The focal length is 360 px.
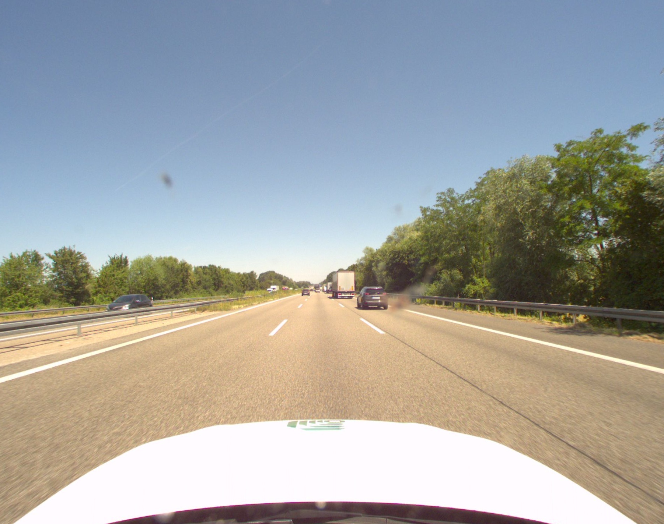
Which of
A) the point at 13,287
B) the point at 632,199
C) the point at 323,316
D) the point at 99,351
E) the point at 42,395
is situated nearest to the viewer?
the point at 42,395

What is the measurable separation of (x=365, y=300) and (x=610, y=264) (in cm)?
1276

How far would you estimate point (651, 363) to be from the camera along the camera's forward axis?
23.1 feet

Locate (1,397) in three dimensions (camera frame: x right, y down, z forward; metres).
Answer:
(-4.80, 1.94, 4.78)

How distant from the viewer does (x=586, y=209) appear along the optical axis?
18702 mm

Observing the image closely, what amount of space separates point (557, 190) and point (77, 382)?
23.8 m

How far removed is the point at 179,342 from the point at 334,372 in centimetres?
607

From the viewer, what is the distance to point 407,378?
19.1 ft

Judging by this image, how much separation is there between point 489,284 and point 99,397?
1219 inches

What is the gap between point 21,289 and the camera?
39.7m

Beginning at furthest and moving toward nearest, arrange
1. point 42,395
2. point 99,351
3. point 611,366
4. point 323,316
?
point 323,316
point 99,351
point 611,366
point 42,395

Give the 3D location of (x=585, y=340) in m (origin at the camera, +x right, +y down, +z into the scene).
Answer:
(6.70, 2.10, 9.83)

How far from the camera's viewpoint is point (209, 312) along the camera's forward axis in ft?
78.3

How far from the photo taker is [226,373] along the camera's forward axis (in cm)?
624

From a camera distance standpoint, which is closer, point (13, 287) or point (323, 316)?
point (323, 316)

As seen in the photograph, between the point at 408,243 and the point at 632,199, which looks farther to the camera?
the point at 408,243

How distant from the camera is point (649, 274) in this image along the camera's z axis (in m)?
15.5

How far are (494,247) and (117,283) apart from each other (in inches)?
2108

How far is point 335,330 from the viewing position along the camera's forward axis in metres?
12.8

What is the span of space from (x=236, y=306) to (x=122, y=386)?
81.0ft

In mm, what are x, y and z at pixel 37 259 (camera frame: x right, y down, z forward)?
(-38185, -336, 44051)

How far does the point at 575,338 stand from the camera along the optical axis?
1032 cm

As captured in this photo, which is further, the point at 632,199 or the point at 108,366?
the point at 632,199
